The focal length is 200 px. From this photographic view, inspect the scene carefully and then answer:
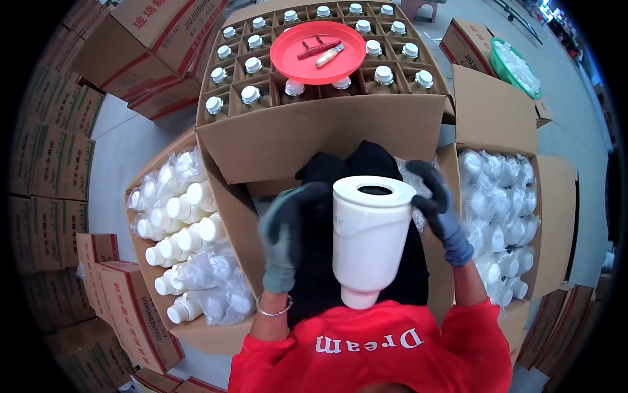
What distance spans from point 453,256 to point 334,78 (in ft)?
1.450

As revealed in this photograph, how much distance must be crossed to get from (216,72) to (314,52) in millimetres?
296

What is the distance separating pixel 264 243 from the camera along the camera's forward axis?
0.255m

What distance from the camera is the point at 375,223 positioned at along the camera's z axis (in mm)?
265

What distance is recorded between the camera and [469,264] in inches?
9.84

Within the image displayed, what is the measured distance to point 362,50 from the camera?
38.2cm

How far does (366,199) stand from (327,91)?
361 millimetres

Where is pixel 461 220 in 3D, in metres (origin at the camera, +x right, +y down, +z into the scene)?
(0.458, 0.077, 0.503)

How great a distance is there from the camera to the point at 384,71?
0.404 meters

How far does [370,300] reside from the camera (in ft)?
1.120

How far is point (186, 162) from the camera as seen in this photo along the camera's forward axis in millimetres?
580

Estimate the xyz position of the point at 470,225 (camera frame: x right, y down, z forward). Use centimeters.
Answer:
(50.1, 9.8, 49.7)

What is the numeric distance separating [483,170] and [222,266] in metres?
0.926

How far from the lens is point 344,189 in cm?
29.4

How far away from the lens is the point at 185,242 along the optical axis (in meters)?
0.598

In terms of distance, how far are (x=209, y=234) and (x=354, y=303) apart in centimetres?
49.8

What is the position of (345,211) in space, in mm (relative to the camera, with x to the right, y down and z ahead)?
(43, 23, 275)
